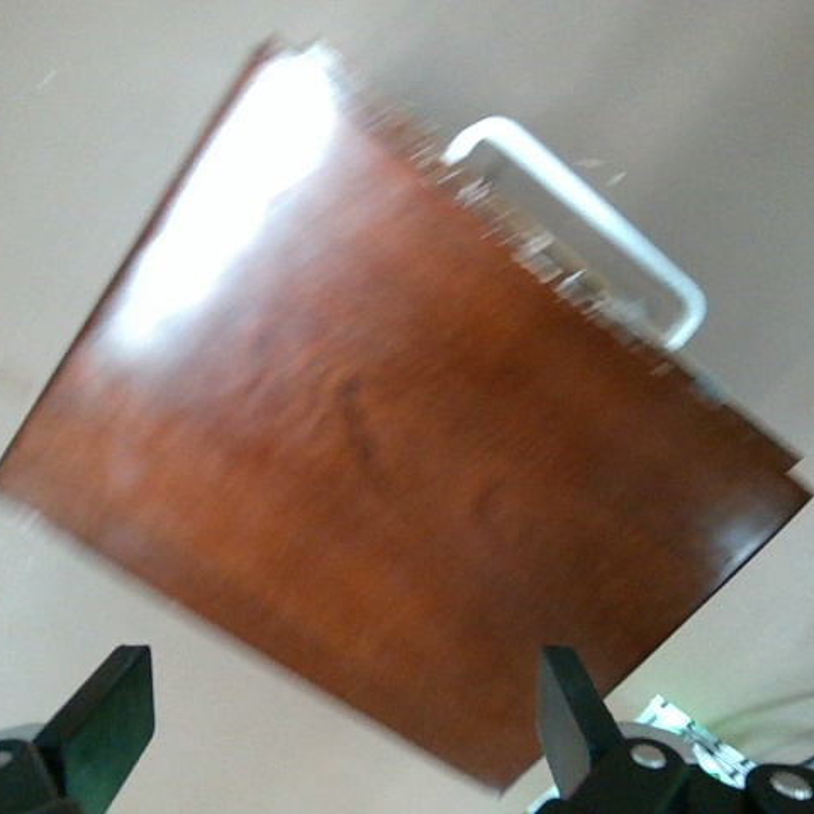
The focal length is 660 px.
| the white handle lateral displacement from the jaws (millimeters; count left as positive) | -78 |
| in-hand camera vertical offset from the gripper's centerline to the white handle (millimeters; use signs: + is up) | +200 |
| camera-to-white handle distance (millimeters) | 367 |
